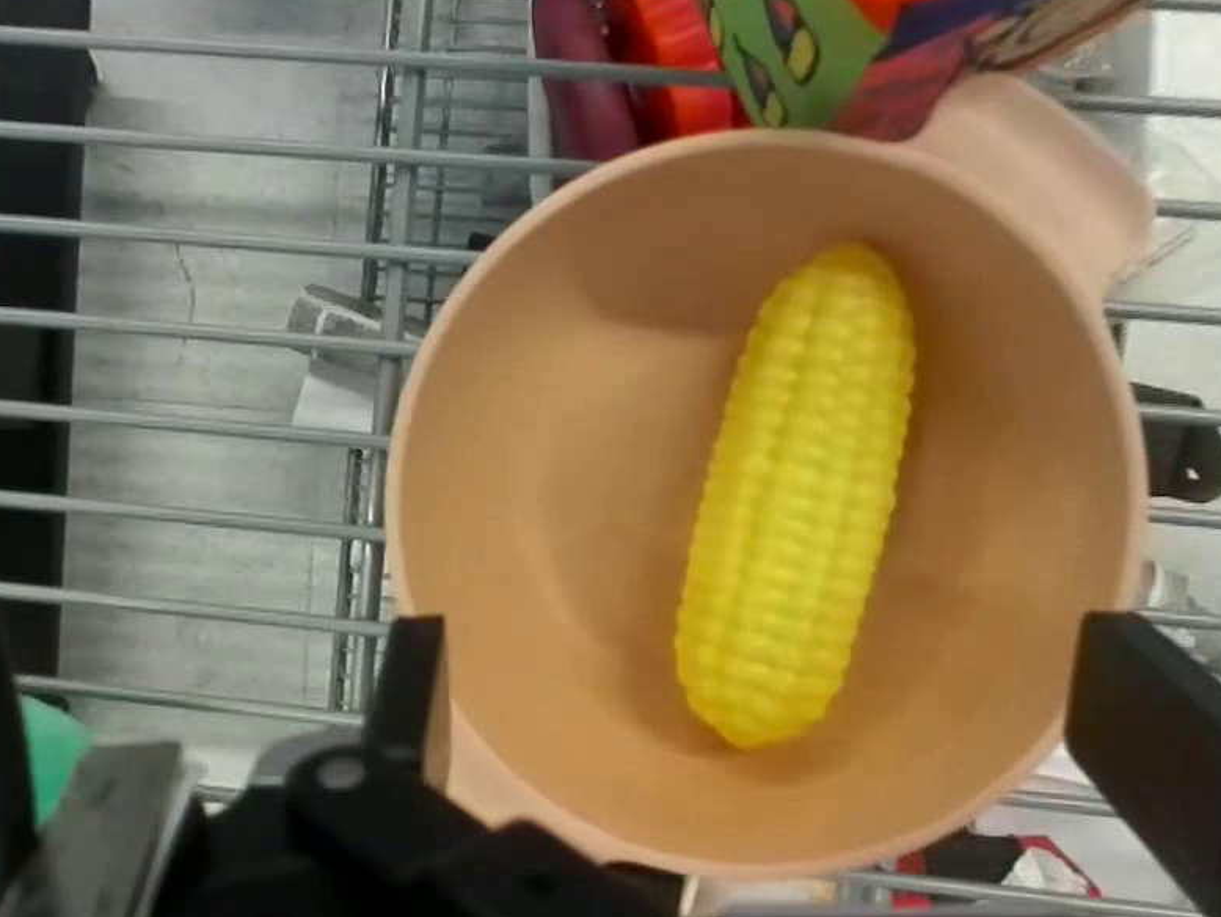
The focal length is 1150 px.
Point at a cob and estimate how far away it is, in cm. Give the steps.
Pixel: (809, 443)
Edges: (736, 746), (861, 245)
Size in the image = sqrt((861 - 736)**2 + (746 - 245)**2) = 516 px
True size ~ 9.3 cm
Distance from the camera = focal length * true size / size in the image = 1150 * 9.3 / 516 = 20.7 cm
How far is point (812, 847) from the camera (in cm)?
19.5
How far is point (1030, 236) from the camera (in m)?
0.185
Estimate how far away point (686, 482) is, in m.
0.227
